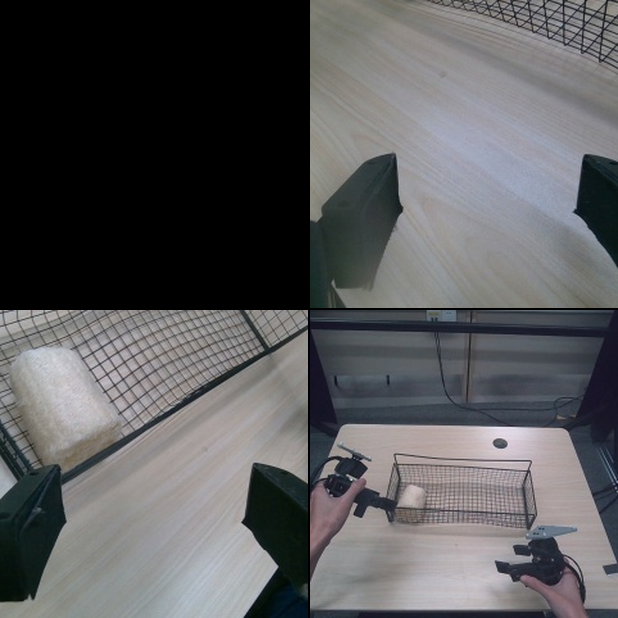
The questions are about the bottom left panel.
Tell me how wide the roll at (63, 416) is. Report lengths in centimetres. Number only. 6
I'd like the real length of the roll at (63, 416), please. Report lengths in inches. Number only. 3
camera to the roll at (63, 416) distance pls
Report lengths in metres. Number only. 0.18
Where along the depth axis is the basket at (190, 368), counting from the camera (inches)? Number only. 13
